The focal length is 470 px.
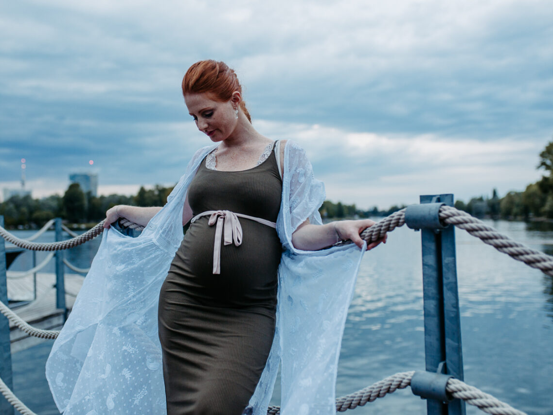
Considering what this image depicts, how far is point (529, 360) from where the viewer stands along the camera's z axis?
15.3 metres

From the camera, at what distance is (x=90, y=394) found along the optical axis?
2.03 metres

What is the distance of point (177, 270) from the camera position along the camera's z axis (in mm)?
2015

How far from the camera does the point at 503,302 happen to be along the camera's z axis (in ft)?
74.6

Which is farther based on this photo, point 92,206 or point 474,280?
point 92,206

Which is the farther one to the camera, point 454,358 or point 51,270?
point 51,270

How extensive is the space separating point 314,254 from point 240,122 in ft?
2.51

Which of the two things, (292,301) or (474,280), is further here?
(474,280)

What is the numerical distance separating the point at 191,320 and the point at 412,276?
30.0 meters

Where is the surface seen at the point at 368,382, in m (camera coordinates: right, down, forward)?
(2.55, 4.83, 13.03)

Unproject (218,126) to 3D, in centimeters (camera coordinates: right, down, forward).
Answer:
(-26, -36, 210)

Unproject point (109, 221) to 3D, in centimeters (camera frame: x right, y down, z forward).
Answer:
(-90, 7, 250)

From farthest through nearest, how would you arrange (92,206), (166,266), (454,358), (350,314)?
(92,206) > (350,314) > (166,266) > (454,358)

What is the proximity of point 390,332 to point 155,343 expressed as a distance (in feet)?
54.5

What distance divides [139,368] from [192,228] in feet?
2.26

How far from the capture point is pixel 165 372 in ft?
6.38

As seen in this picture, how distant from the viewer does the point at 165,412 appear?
83.2 inches

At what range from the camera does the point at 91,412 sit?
2009 mm

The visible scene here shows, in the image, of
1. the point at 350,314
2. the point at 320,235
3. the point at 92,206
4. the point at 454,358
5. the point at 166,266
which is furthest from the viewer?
the point at 92,206

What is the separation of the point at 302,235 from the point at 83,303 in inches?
47.2

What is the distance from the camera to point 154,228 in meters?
2.40

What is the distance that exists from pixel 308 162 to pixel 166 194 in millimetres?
53001

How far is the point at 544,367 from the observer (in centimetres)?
1486
